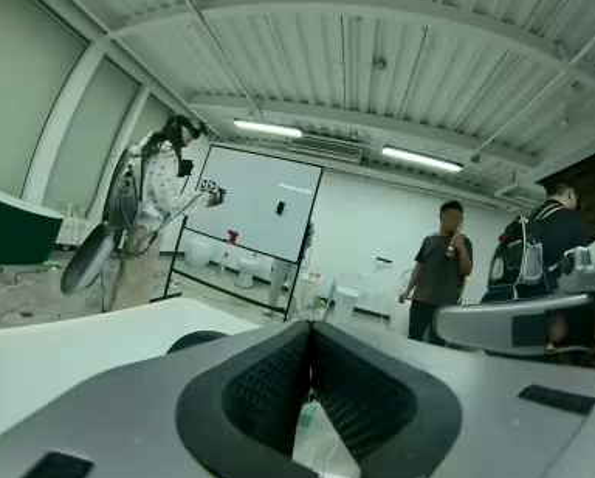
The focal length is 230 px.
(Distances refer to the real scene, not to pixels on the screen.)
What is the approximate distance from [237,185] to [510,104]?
140.93 inches

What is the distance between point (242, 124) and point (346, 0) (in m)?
2.959

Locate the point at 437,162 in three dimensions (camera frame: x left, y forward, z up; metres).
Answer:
(-2.388, 3.436, 1.268)

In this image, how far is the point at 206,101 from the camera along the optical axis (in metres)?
3.782

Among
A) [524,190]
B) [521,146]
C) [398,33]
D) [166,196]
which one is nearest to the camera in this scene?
[166,196]

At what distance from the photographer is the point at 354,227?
15.691 feet

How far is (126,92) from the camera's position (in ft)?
9.614

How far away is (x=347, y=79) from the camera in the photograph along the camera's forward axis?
2665 mm

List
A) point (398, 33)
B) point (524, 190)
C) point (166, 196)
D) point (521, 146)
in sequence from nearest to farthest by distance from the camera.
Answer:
point (166, 196), point (398, 33), point (521, 146), point (524, 190)

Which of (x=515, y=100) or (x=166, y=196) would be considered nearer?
(x=166, y=196)

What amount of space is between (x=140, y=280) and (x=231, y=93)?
3616 mm

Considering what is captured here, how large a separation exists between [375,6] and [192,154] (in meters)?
4.635

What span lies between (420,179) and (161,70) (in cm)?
532.6

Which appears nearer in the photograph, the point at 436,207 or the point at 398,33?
the point at 398,33

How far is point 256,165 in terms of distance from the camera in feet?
8.080

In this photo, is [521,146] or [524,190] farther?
[524,190]

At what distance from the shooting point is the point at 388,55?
205.7 centimetres

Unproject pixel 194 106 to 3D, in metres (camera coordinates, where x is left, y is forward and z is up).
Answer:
(2.044, 3.916, 2.522)

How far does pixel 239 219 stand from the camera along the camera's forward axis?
2.469 metres

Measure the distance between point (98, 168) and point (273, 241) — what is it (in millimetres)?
3275

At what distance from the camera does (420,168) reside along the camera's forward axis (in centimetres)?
428.7

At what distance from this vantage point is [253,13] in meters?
1.718

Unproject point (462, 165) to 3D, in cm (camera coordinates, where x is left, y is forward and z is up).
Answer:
(-288.4, 339.3, 123.1)
